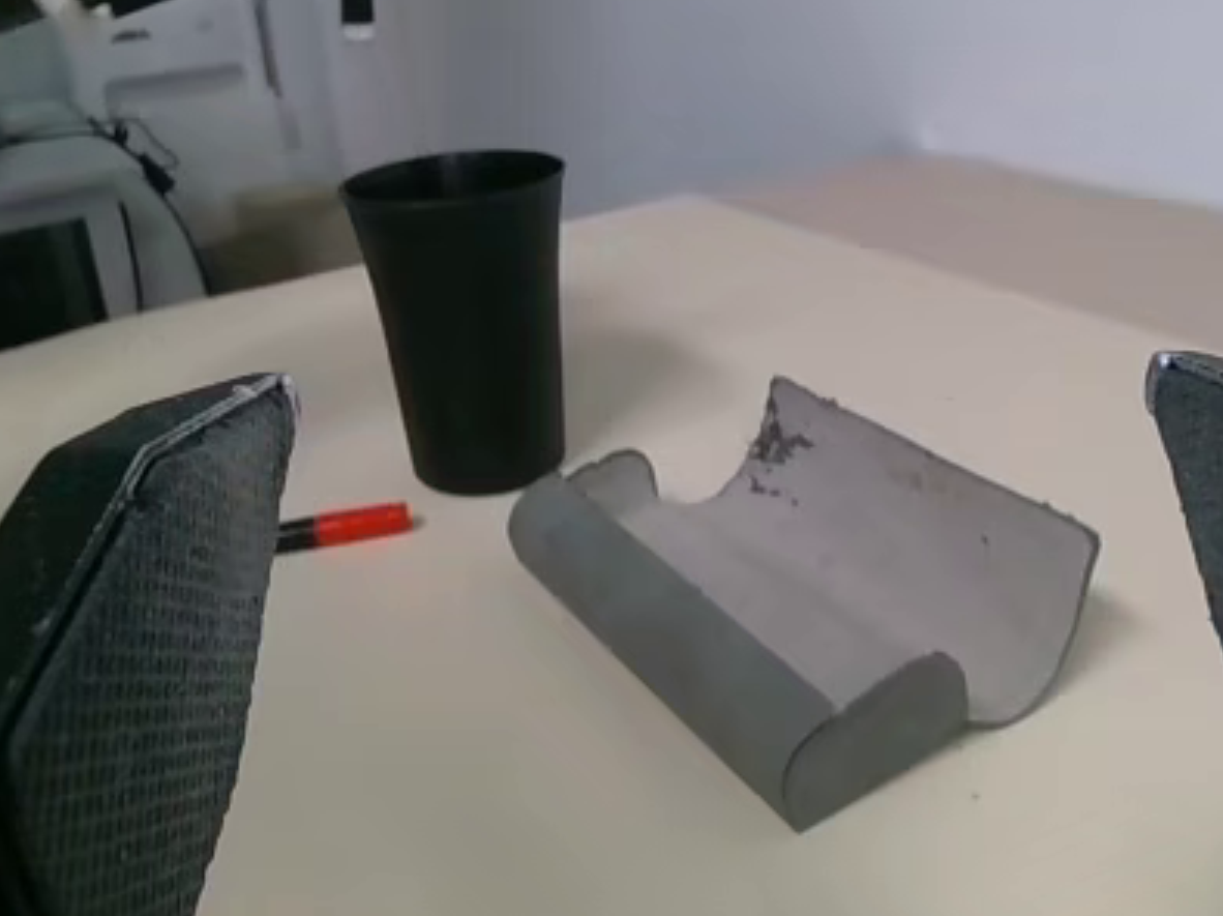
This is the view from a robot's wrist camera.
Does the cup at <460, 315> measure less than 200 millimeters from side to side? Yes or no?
yes
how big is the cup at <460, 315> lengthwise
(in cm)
Roughly 12.7 centimeters at its longest.
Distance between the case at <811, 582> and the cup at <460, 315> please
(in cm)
Around 14.7 centimeters, point to point.
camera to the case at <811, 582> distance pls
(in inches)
Looks like 14.9 inches.
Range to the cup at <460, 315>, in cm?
The depth is 42.2 centimeters.
